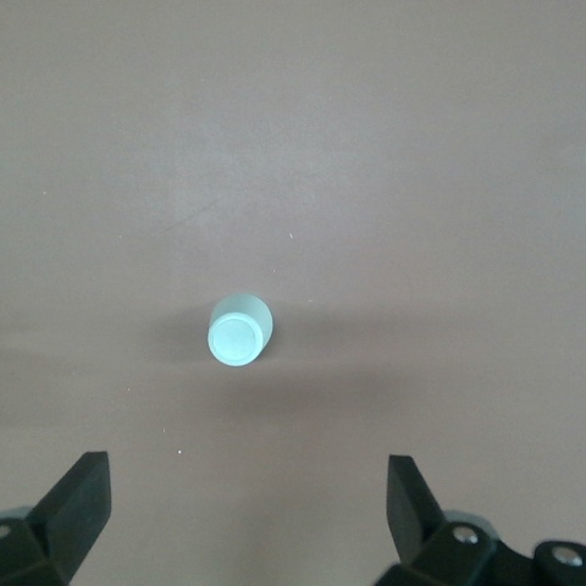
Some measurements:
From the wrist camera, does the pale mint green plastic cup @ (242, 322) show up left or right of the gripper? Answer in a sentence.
Horizontally, the pale mint green plastic cup @ (242, 322) is offset from the gripper to the left.

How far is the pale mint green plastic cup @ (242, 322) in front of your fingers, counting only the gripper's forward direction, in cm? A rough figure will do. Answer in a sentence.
The along-axis distance from the fingertips to the pale mint green plastic cup @ (242, 322) works out to 32 cm.

